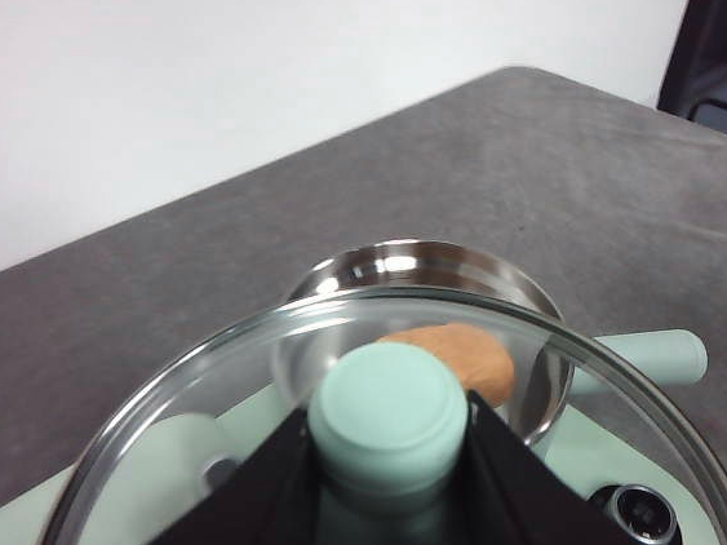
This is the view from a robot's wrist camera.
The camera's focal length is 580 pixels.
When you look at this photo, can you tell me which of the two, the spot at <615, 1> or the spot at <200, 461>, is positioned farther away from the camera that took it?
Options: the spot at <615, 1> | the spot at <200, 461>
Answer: the spot at <615, 1>
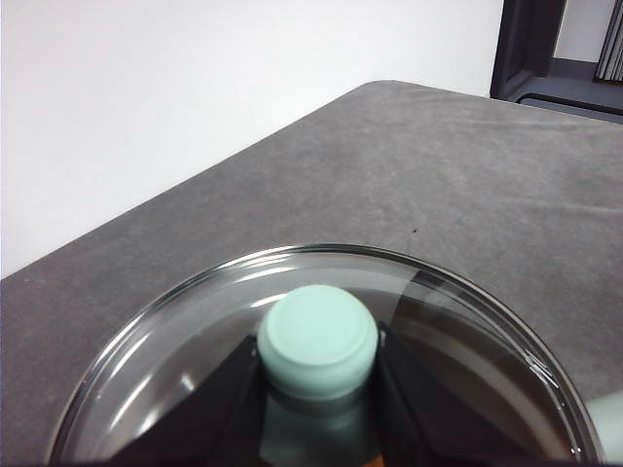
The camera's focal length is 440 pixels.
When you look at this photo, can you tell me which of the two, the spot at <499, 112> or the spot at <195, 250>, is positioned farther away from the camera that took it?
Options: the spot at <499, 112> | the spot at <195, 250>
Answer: the spot at <499, 112>
